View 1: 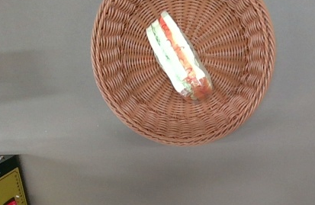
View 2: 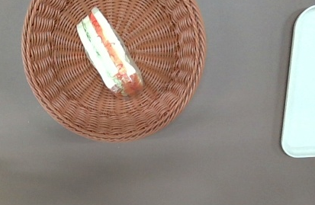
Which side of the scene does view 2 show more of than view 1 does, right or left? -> Right
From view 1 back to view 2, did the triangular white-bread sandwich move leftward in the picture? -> Yes
